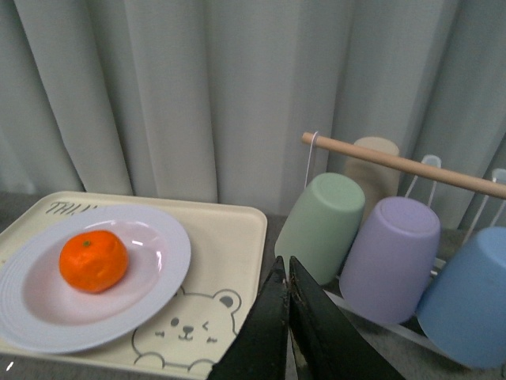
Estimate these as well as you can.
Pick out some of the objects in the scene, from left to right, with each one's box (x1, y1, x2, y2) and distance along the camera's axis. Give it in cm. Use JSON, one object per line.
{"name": "cream tray", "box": [0, 192, 267, 379], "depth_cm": 34.6}
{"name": "gray curtain", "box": [0, 0, 506, 215], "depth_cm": 43.9}
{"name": "pink plate", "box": [0, 205, 191, 353], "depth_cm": 34.0}
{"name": "green cup", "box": [274, 173, 365, 285], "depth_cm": 29.5}
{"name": "cup drying rack", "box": [301, 131, 506, 357], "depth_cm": 30.9}
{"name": "purple cup", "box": [339, 196, 440, 324], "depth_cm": 26.9}
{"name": "beige cup", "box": [343, 136, 400, 222], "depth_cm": 36.2}
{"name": "blue cup", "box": [417, 227, 506, 369], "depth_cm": 25.1}

